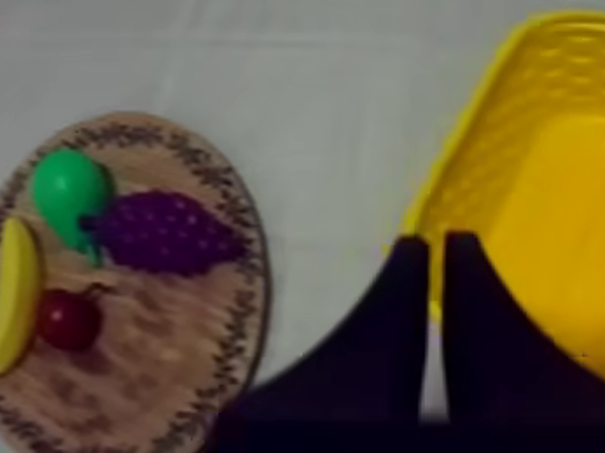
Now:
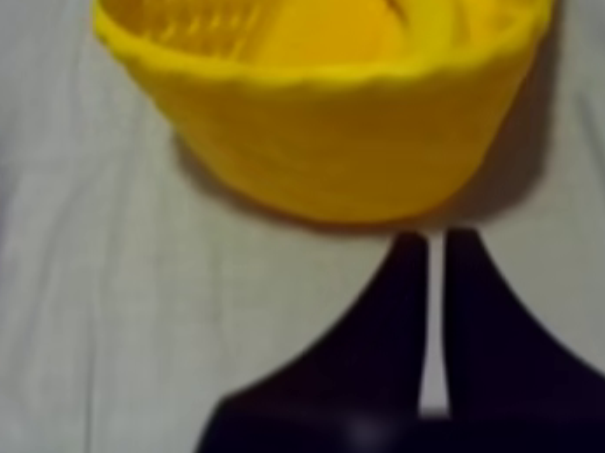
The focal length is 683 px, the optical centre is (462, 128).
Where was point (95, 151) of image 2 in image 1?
[359, 257]
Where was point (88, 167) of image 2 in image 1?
[353, 271]
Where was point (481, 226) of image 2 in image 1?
out of view
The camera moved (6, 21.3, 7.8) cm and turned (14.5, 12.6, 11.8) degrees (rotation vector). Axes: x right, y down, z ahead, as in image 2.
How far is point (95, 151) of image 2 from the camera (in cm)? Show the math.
In image 1: (359, 257)
Lens distortion: too large to triangulate
Estimated depth: about 32.8 cm
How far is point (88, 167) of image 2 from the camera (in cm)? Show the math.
In image 1: (353, 271)
Lens distortion: too large to triangulate
Estimated depth: about 32.1 cm
